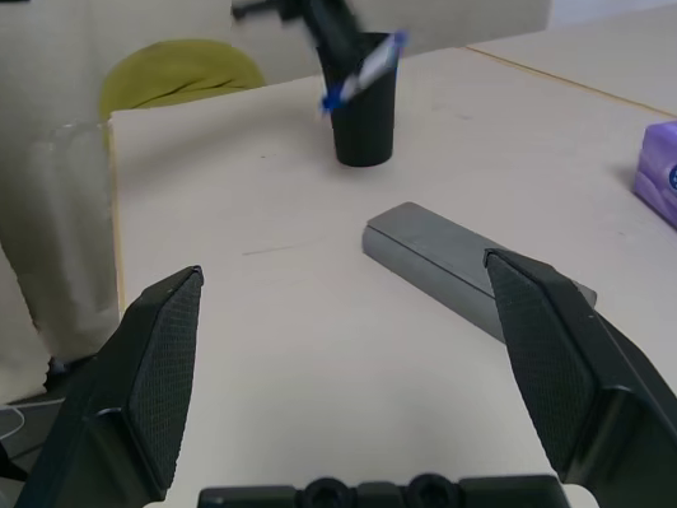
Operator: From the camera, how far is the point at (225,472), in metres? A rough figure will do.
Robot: 0.25 metres
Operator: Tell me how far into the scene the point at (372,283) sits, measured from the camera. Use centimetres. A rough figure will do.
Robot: 37 centimetres
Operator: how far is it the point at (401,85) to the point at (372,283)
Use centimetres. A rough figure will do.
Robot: 45 centimetres
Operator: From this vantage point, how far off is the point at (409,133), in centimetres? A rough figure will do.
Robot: 59 centimetres
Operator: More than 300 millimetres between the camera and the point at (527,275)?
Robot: no
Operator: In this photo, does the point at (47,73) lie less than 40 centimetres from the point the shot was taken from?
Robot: no
